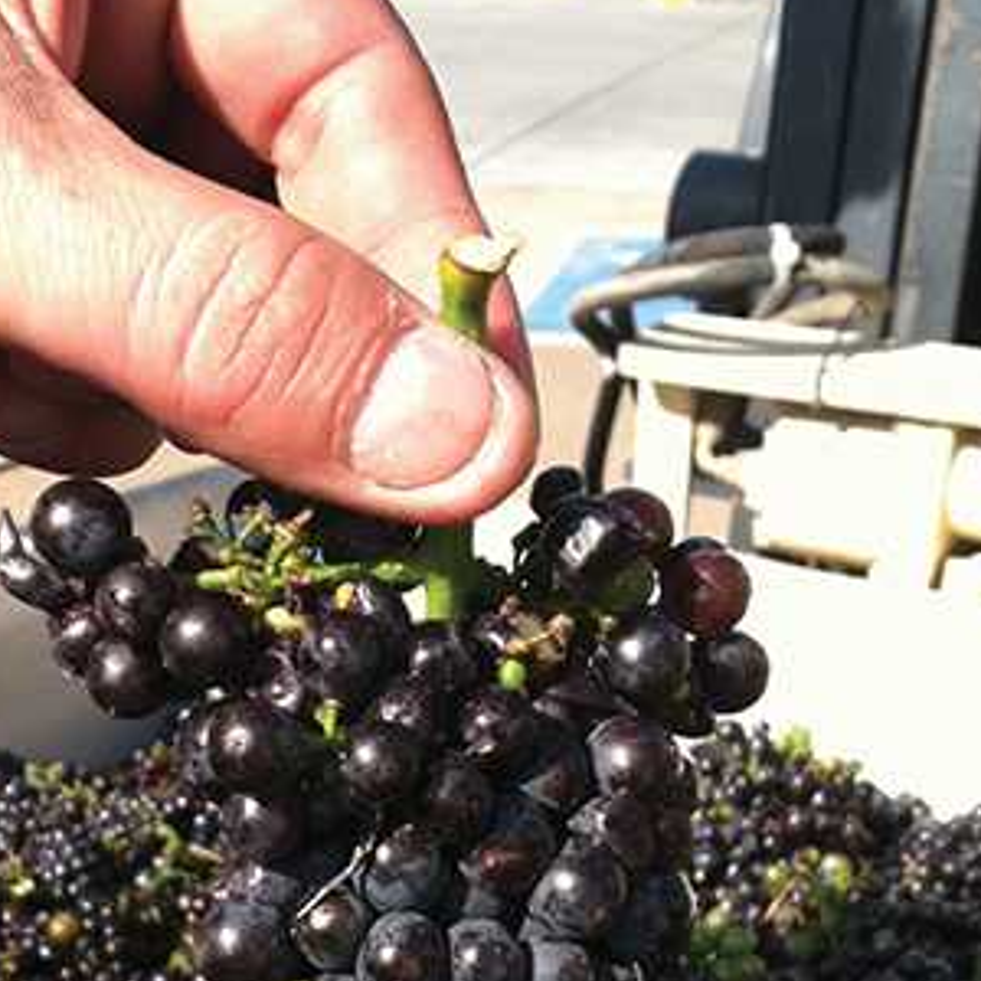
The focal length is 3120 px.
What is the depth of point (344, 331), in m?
0.334
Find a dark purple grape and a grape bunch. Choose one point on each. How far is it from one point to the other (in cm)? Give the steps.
Dark purple grape: at (243, 949), depth ≈ 33.2 cm
Grape bunch: at (410, 900), depth ≈ 32.8 cm
Difference in the image plane ≈ 1.8 cm
Depth difference = 33.2 - 32.8 = 0.4 cm
Straight-line distance = √(difference in the image plane² + depth difference²) = √(1.8² + 0.4²) = 1.8 cm
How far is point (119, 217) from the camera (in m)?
0.334
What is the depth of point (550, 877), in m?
0.328
